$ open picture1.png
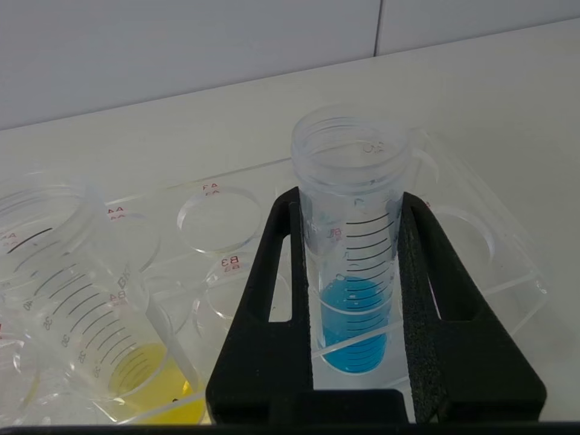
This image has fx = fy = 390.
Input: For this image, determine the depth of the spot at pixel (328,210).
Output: about 4.3 in
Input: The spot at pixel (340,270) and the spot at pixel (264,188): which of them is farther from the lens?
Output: the spot at pixel (264,188)
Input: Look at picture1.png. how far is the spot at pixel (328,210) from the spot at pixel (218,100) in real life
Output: about 8.9 in
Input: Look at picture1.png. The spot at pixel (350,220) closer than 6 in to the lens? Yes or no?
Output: yes
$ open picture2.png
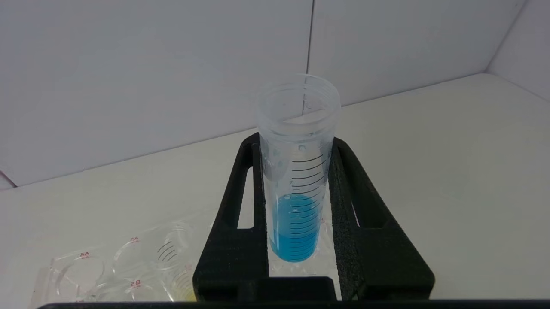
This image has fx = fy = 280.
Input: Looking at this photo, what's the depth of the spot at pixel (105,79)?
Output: about 11.8 in
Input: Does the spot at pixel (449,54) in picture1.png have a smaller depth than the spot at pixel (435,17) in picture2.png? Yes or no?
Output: yes
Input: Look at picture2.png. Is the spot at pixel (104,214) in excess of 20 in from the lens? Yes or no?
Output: no
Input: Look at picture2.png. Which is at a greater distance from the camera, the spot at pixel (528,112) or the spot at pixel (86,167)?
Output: the spot at pixel (528,112)
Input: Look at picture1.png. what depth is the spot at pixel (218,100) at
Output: about 12.0 in
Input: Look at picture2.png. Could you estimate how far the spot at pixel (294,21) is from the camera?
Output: about 13.1 in
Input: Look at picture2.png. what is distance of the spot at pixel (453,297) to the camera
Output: about 10.0 in
